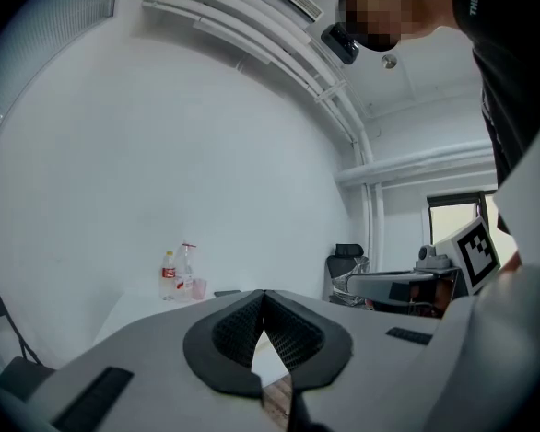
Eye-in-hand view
How far into the scene is the surface at <291, 174>, counting from the camera? In m, please. Answer: 1.28 m
i need the depth for the surface at <336, 147>
In m, please. Answer: 2.19 m
Work out how far the surface at <336, 147> is from the surface at <323, 216>. In m, please. Answer: 1.44 m
Let me know the depth of the surface at <277, 150>. In m, please. Answer: 1.19 m
What distance is there between the surface at <291, 174> and the surface at <380, 150>? In m, please. Answer: 1.64 m
For this photo, is the surface at <175, 204> or the surface at <380, 150> closer to the camera? Answer: the surface at <175, 204>
Tell me the depth offset from the surface at <310, 228> to the surface at <323, 216>. In m, please. Answer: 0.21 m
Could you work out the distance between the surface at <277, 150> and the surface at <310, 228>? In m, please. Answer: 0.81 m
